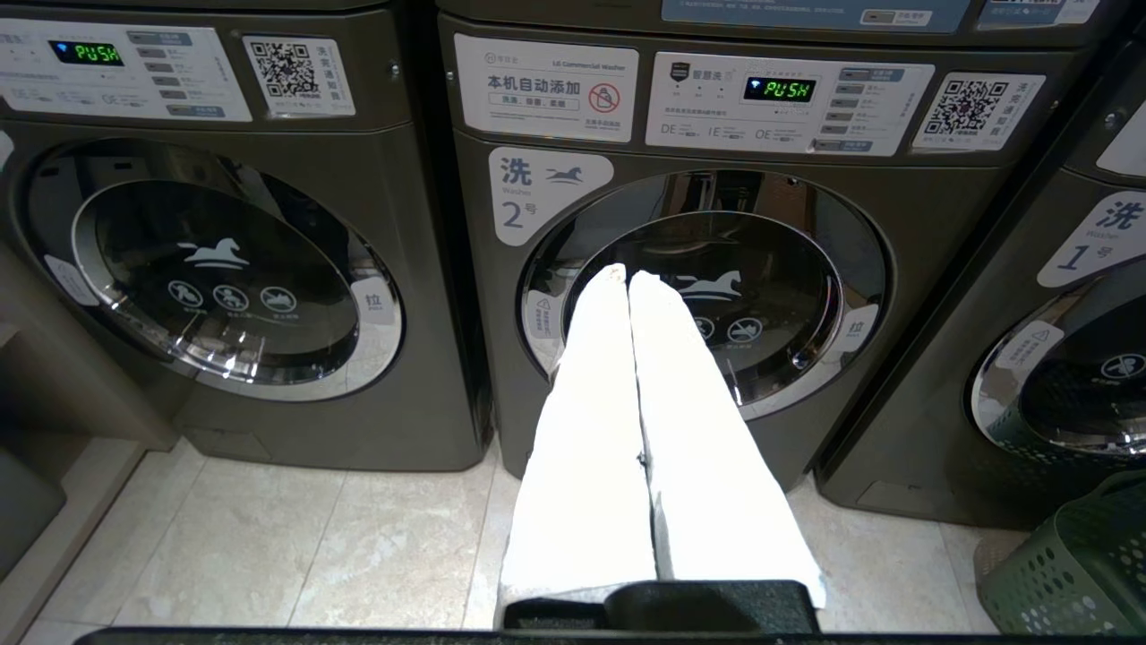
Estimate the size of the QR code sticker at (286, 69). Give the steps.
Physical span ≈ 6.2 cm
Endpoints: (256, 68), (314, 71)
Span in pixels = √((314 - 256)² + (71 - 68)²) = 58 px
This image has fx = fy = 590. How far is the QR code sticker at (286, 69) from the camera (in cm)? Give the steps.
Depth = focal length × physical span / span in pixels = 590 × 6.2 / 58 = 63.1 cm
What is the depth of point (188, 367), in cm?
103.5
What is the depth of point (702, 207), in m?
0.729
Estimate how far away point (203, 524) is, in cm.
125.8
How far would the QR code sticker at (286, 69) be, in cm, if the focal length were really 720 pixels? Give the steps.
Depth = focal length × physical span / span in pixels = 720 × 6.2 / 58 = 77.0 cm
